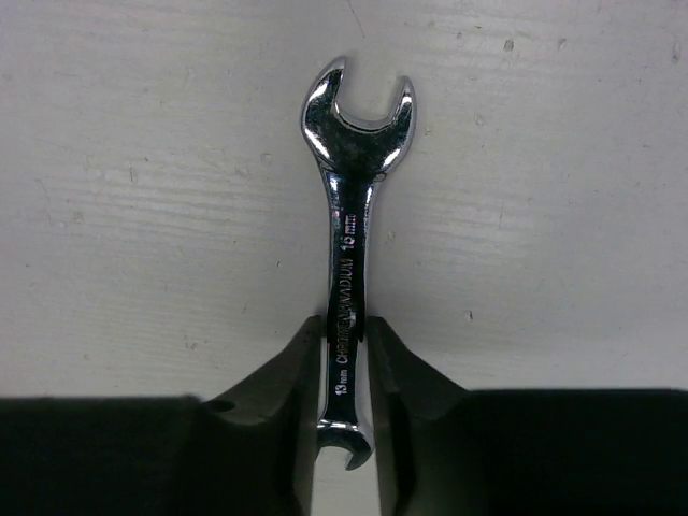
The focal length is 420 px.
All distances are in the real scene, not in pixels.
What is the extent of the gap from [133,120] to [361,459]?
152 mm

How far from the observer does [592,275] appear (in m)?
0.14

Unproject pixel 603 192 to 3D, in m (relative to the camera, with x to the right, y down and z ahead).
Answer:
(0.077, -0.021, 0.127)

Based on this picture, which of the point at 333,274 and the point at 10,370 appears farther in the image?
the point at 10,370

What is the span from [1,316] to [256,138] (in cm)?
11.8

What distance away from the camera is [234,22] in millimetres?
109

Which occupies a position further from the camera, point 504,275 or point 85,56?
point 504,275

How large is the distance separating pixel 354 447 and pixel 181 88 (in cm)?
14.5

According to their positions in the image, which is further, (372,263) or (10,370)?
(10,370)

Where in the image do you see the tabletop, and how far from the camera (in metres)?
(538, 215), 0.131 metres

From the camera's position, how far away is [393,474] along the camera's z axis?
0.07 meters

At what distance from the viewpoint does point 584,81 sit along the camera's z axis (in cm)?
11.3

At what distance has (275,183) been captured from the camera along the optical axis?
12.8cm

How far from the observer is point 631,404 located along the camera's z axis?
3.4 centimetres

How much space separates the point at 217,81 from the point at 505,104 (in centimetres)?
8.0

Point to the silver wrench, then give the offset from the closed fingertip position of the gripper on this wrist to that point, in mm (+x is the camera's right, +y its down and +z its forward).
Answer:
(346, 270), offset (1, -20, -11)

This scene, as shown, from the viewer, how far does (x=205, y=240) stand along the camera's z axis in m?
0.14

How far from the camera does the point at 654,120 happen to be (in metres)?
0.12

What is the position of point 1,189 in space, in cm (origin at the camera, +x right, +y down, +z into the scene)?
(-10.9, -2.2, 13.1)
